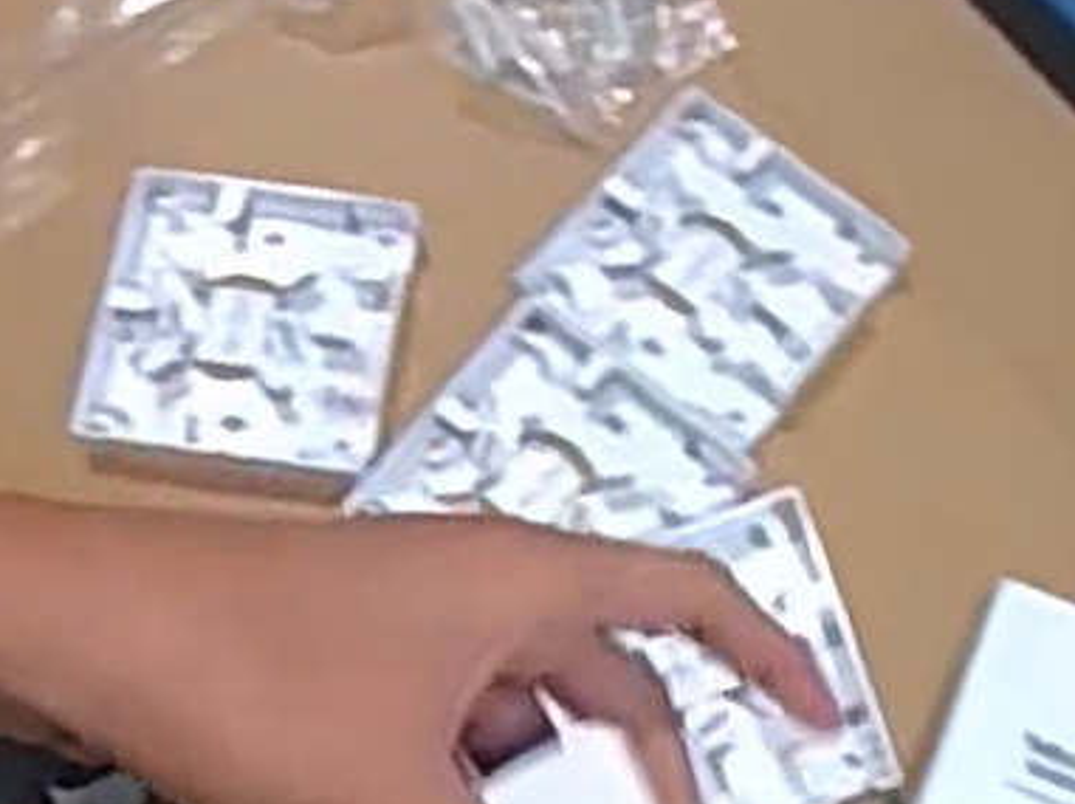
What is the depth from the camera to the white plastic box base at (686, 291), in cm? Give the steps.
Edge pixels: (597, 182), (834, 356)
Physical size across the view: about 9.0 cm
Size in pixels = sqrt((834 - 597)^2 + (356 - 182)^2) = 294 px
Focal length: about 2010 px
Distance = focal length * physical size / size in pixels = 2010 * 9.0 / 294 = 61.5 cm
